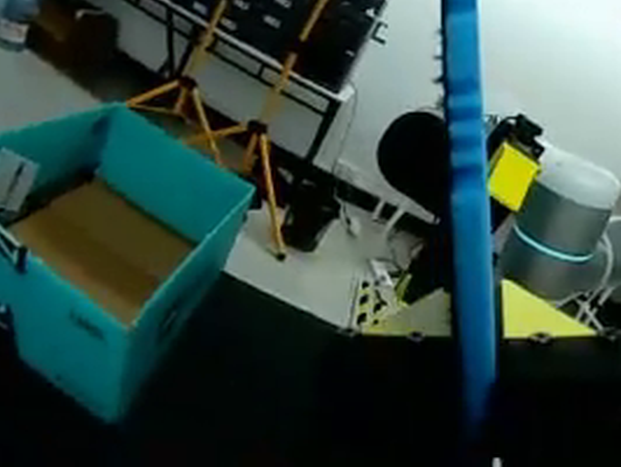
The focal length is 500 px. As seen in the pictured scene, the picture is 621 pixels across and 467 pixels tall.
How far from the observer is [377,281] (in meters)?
2.691

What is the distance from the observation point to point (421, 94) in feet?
9.911

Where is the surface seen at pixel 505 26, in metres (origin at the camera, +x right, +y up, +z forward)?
(1.210, 1.305, 2.736)

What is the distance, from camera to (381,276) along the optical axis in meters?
2.738

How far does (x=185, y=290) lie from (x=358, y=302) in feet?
6.219

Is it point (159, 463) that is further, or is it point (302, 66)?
point (302, 66)

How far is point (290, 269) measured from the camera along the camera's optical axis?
242.5cm

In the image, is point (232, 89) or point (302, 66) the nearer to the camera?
point (302, 66)

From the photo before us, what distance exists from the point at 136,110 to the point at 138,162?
228.0cm

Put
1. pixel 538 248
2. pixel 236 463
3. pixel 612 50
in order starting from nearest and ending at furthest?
pixel 538 248
pixel 236 463
pixel 612 50

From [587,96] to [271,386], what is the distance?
3039 mm

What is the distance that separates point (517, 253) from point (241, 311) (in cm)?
43.1

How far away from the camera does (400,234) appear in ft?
10.995

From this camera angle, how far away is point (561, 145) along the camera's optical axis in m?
2.941

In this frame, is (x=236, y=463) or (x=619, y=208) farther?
(x=619, y=208)

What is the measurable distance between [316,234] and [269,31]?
117.7cm

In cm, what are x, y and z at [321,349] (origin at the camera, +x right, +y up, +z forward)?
(0.8, -17.9, 75.6)

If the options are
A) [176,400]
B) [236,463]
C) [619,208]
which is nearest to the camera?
[236,463]

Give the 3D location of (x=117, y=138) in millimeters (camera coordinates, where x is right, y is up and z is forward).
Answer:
(-332, 134, 780)

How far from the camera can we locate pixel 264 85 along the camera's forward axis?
3174mm

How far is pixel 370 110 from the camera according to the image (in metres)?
3.141

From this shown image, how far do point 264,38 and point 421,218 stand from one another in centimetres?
164.8

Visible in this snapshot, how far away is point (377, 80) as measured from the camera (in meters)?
3.050
